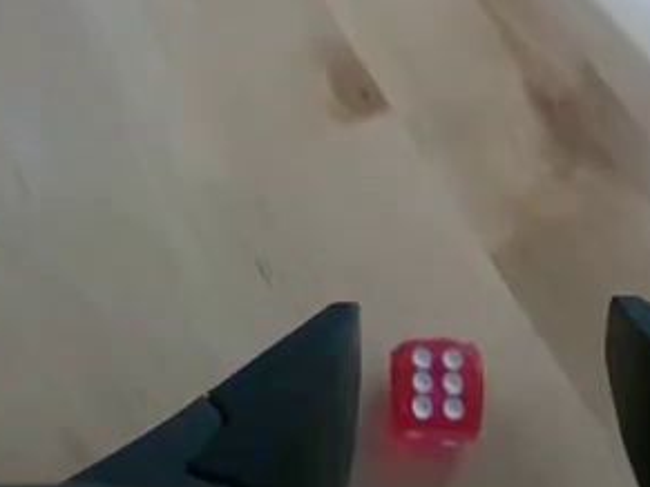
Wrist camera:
| the tiny red die at pixel column 434, row 394 depth | 4 inches |
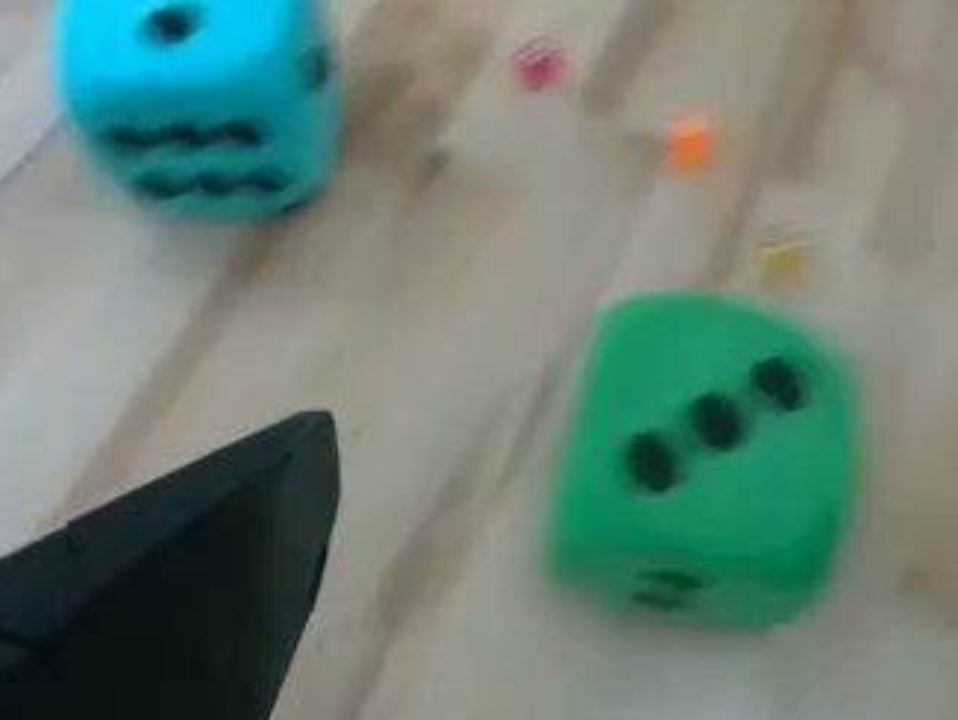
| the central green die at pixel column 706, row 456 depth | 10 inches |
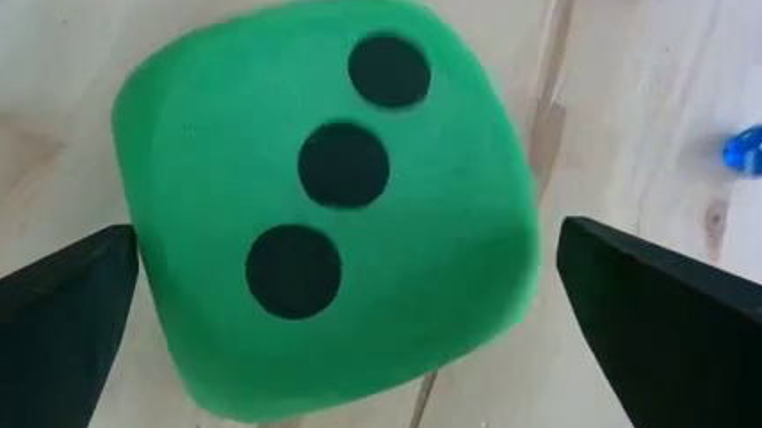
| the bright green die at pixel column 328, row 202 depth | 4 inches |
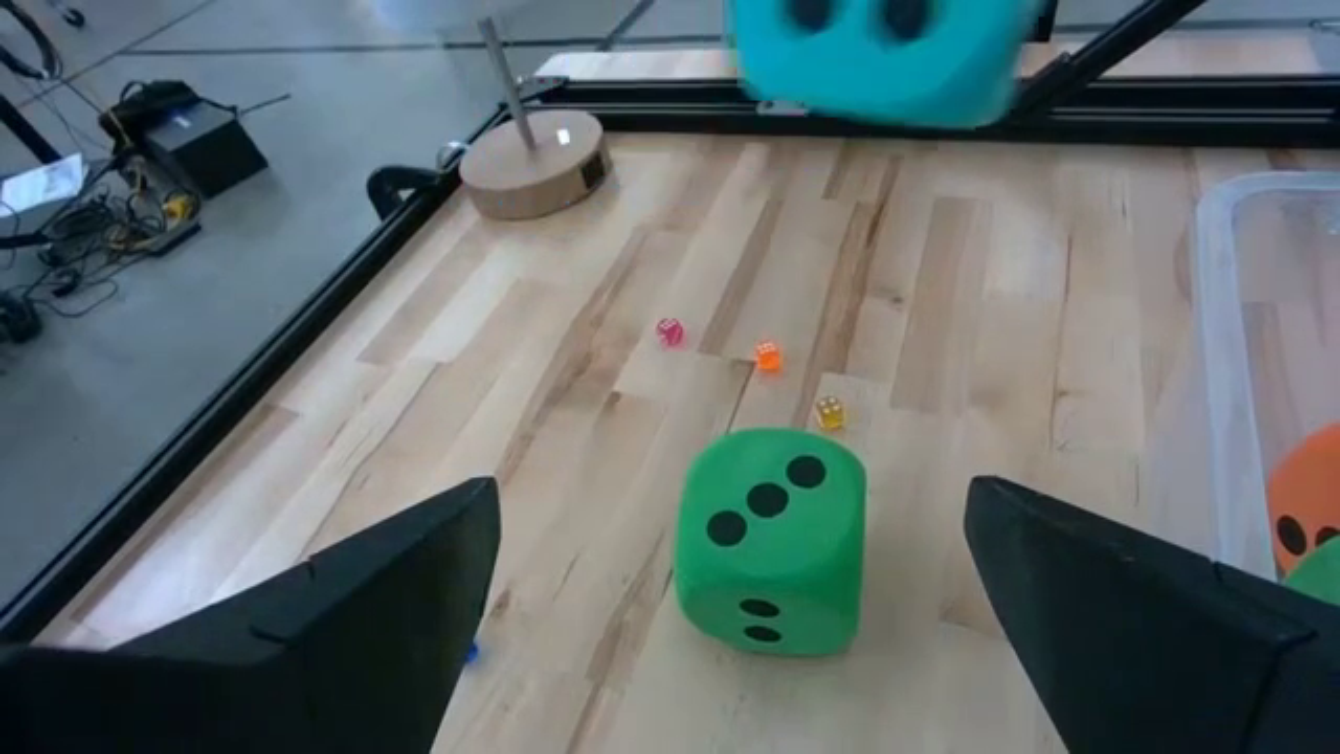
| the die at pixel column 773, row 543 depth | 11 inches |
